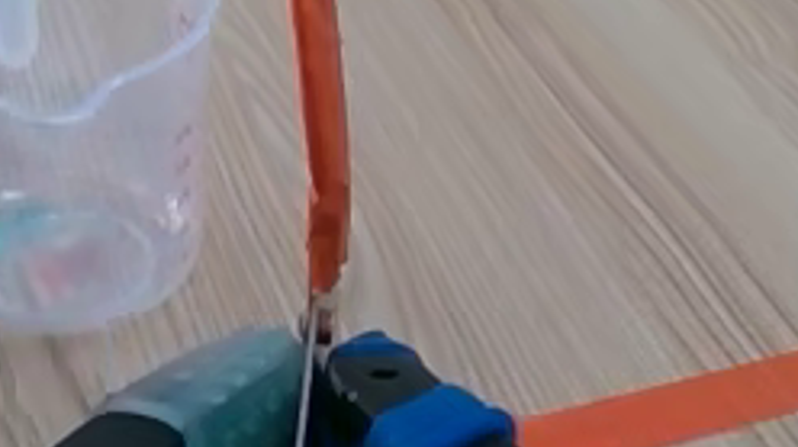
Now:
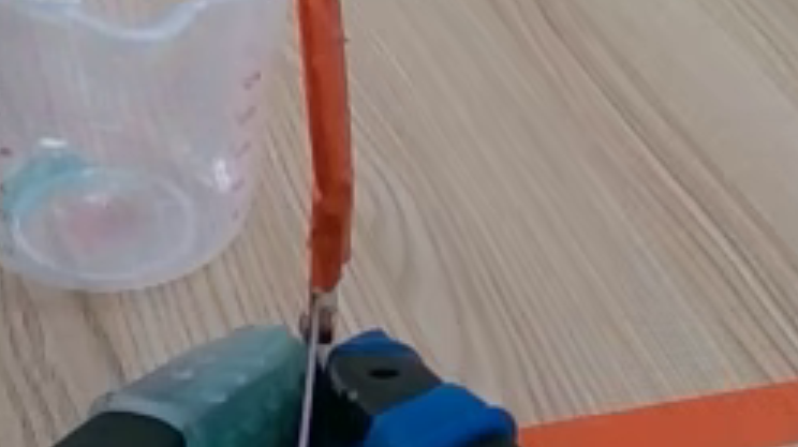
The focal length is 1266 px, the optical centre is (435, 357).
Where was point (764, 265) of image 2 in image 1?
[703, 253]
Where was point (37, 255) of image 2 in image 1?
[7, 305]
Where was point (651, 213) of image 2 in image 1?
[593, 210]
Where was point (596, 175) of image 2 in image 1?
[540, 175]
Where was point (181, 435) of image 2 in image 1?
on the gripper
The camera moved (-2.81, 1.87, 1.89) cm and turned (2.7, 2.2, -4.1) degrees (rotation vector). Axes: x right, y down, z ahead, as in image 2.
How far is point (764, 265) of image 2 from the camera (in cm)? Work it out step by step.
Same point in image 1: (703, 253)
Lens distortion: small
With the camera's turn undone = (703, 253) rotated by (-2.7, -2.2, 4.1) degrees = (657, 331)
Parallax in x = 657 - 764 = -107 px
Pixels from centre = 657 - 435 = 222 px
Depth = (focal length * move right - pixels from centre * move ahead) / parallax = (1266 * (-2.81) - 222 * 1.89) / (-107) = (-3557.46 - 419.58) / (-107) = -3977.04 / (-107) = 37.2 cm
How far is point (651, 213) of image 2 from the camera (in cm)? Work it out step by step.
Same point in image 1: (593, 210)
Lens distortion: small
With the camera's turn undone = (593, 210) rotated by (-2.7, -2.2, 4.1) degrees = (551, 280)
Parallax in x = 551 - 651 = -100 px
Pixels from centre = 551 - 435 = 116 px
Depth = (focal length * move right - pixels from centre * move ahead) / parallax = (1266 * (-2.81) - 116 * 1.89) / (-100) = (-3557.46 - 219.24) / (-100) = -3776.7 / (-100) = 37.8 cm
